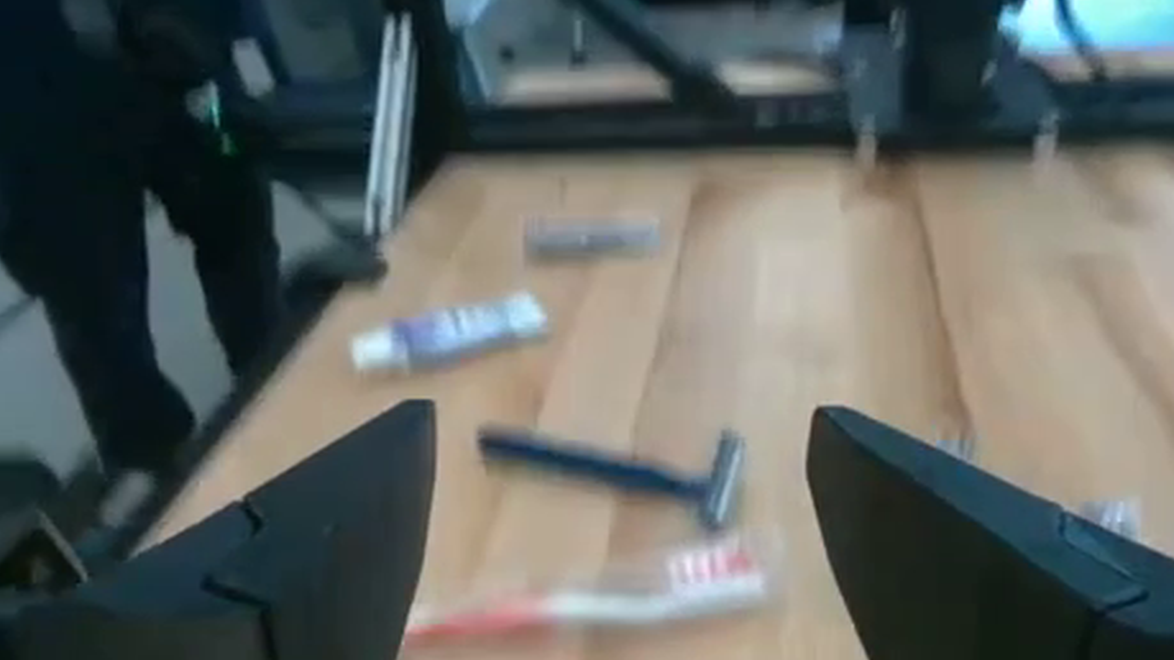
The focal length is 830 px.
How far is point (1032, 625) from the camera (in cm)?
6.4
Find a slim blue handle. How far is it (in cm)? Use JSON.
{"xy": [581, 461], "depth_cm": 34.3}
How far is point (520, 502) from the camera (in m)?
0.338
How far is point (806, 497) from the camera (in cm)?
31.9
